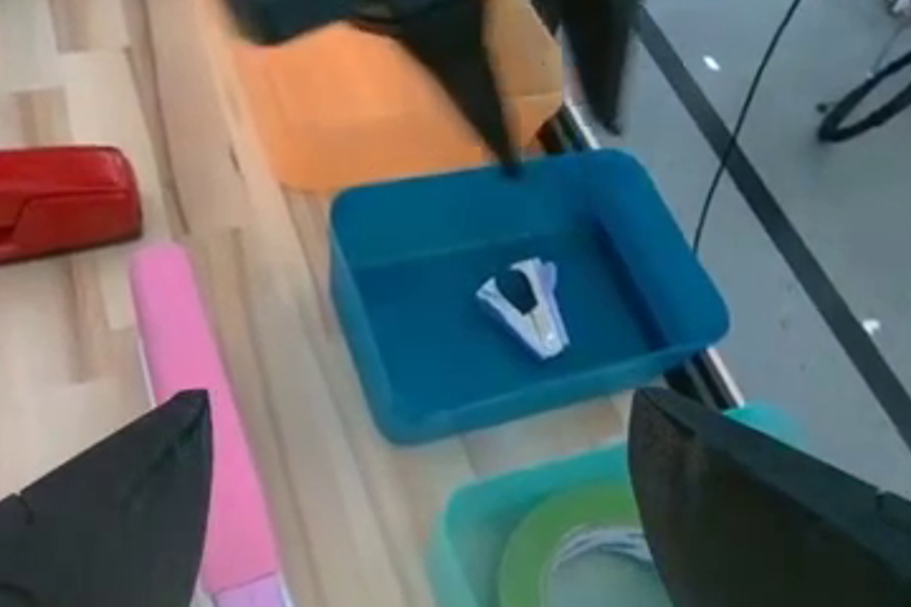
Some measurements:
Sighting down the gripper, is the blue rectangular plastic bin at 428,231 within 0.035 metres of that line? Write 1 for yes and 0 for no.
0

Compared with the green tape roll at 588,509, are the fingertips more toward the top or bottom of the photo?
top

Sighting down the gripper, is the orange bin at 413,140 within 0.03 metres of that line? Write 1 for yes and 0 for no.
0

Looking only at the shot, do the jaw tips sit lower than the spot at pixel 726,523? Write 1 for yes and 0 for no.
0

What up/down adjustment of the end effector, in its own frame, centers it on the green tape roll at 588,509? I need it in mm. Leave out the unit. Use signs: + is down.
184

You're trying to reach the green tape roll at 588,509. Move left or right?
right

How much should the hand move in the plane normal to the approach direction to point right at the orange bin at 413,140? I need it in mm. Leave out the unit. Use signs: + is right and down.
[24, 33]

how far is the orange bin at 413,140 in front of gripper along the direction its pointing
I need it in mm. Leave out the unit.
377

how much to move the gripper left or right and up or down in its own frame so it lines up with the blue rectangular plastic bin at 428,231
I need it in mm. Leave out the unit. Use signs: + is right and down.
[32, 81]

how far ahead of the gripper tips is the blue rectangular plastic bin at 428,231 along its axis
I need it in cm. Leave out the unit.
35.2

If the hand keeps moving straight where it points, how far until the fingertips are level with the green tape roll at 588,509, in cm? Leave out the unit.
23.4

